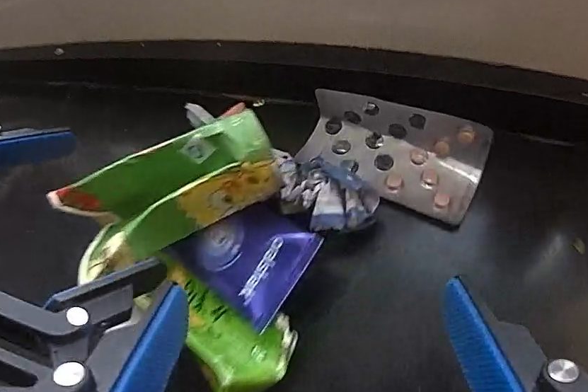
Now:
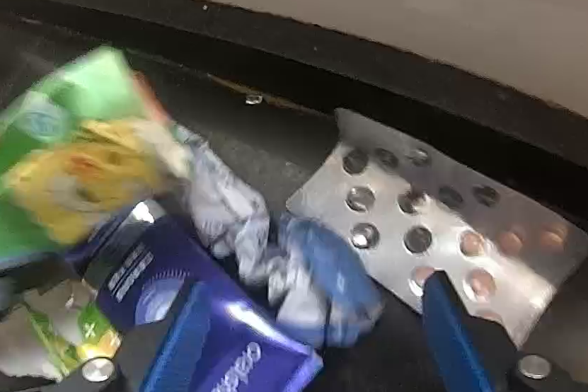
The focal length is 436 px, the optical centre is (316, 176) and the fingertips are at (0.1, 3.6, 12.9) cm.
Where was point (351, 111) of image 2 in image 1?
[324, 89]
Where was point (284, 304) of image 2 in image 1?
[315, 205]
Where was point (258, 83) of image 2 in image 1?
[258, 92]
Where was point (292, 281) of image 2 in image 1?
[318, 191]
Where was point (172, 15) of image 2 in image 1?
[195, 53]
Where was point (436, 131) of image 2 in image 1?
[379, 90]
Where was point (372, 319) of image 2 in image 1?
[373, 209]
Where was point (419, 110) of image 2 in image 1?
[367, 77]
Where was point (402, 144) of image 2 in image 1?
[360, 103]
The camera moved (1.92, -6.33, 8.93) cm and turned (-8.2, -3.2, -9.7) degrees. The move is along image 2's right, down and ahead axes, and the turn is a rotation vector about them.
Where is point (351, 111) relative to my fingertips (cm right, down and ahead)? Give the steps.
Same point in image 1: (324, 89)
Lens distortion: small
Without the rotation = (324, 89) rotated by (8.2, 3.2, 9.7) degrees = (370, 26)
Shift in y = 26 − 111 = -85 px
Pixels from centre = 26 − 176 = -150 px
Depth = (focal length × move down − pixels from centre × move ahead) / shift = (436 × (-6.33) − (-150) × 8.93) / (-85) = (-2759.88 − (-1339.5)) / (-85) = -1420.38 / (-85) = 16.7 cm
Right of the camera = (x − centre x) × depth / focal length = (351 − 316) × 16.7 / 436 = 1.3 cm
Down from the camera = (y − centre y) × depth / focal length = (111 − 176) × 16.7 / 436 = -2.5 cm
Offset = (right, down, depth) − fingertips = (1.3, -2.5, 16.7) − (0.1, 3.6, 12.9) = (1.2, -6.1, 3.8) cm
Would closing now pinch that exact spot? no
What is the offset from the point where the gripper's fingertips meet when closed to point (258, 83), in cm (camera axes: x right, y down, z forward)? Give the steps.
Same point in image 1: (258, 92)
Lens distortion: small
Without the rotation = (258, 92) rotated by (8.2, 3.2, 9.7) degrees = (302, 19)
Shift in y = 19 − 83 = -64 px
Pixels from centre = 19 − 176 = -157 px
Depth = (focal length × move down − pixels from centre × move ahead) / shift = (436 × (-6.33) − (-157) × 8.93) / (-64) = (-2759.88 − (-1402.01)) / (-64) = -1357.87 / (-64) = 21.2 cm
Right of the camera = (x − centre x) × depth / focal length = (258 − 316) × 21.2 / 436 = -2.8 cm
Down from the camera = (y − centre y) × depth / focal length = (83 − 176) × 21.2 / 436 = -4.5 cm
Offset = (right, down, depth) − fingertips = (-2.8, -4.5, 21.2) − (0.1, 3.6, 12.9) = (-2.9, -8.1, 8.3) cm
Would closing now pinch that exact spot? no
